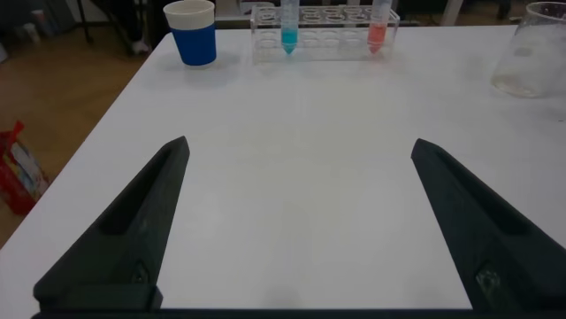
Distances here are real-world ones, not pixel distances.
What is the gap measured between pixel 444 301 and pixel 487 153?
0.649ft

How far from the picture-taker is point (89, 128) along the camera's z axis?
61.23 inches

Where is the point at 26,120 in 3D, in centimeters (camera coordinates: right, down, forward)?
(-144.7, -22.1, 162.3)

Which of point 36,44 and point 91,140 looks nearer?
point 91,140

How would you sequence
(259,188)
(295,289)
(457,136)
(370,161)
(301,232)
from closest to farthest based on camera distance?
(295,289)
(301,232)
(259,188)
(370,161)
(457,136)

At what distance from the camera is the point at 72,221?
268 millimetres

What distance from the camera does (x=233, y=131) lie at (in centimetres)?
36.0

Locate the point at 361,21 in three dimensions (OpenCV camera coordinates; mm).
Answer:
(143, -234, 487)

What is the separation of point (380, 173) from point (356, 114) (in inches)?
4.27

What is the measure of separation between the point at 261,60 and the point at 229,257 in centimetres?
36.2

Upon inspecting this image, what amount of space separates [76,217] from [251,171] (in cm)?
17.4

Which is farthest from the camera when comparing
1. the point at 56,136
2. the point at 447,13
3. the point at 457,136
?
the point at 447,13

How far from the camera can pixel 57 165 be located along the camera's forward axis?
1.347 meters

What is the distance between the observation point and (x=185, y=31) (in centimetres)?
43.7

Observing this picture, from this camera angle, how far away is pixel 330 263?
0.234 m

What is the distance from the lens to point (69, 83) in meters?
1.920

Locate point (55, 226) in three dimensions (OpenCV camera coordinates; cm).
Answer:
(-20.9, 6.3, 26.5)

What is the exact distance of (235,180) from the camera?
302 mm

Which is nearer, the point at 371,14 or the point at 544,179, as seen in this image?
the point at 544,179

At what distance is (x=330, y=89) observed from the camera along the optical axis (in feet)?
1.414

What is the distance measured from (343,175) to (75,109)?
75.29 inches

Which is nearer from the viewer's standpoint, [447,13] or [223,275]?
[223,275]

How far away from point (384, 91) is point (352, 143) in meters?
0.136
